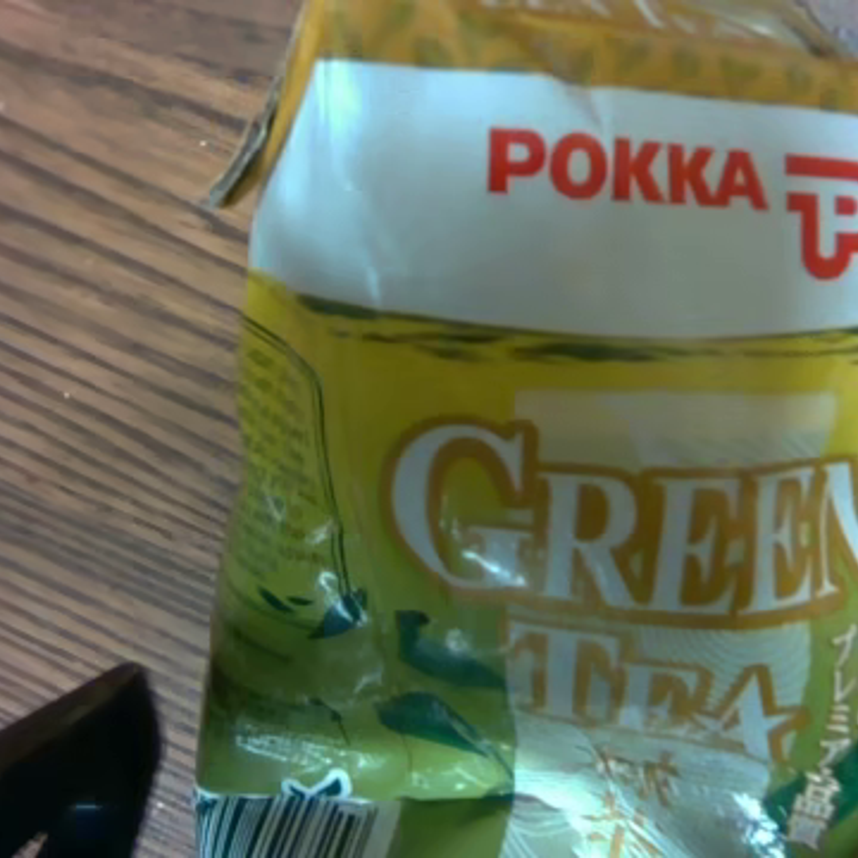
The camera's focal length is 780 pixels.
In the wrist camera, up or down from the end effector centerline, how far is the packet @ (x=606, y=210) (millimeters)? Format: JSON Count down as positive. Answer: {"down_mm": -61}
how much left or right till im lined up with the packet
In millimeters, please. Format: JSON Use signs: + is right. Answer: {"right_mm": 8}
